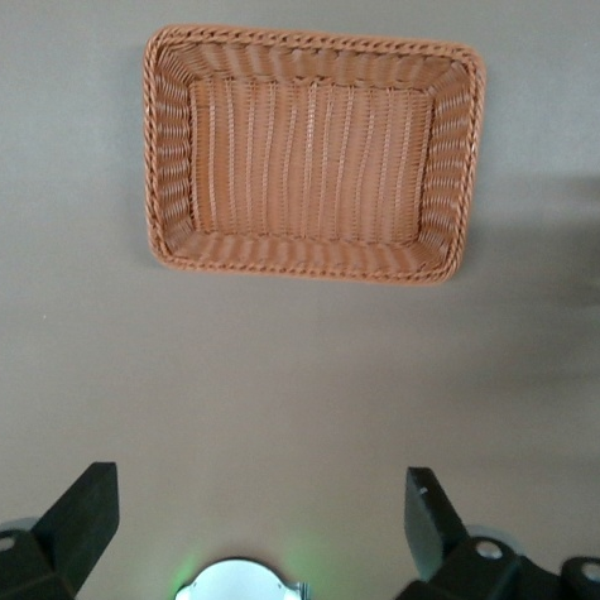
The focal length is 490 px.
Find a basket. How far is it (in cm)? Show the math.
Position in the image: (310, 154)
Endpoints: (145, 144), (474, 165)
Size in the image = √((474 − 145)² + (165 − 144)²) = 330 px
Actual size ≈ 34.2 cm
Distance from the camera = focal length × actual size / size in the image = 490 × 34.2 / 330 = 50.8 cm
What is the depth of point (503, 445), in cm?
66.5
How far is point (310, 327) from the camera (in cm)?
62.3
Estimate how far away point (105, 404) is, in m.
0.65
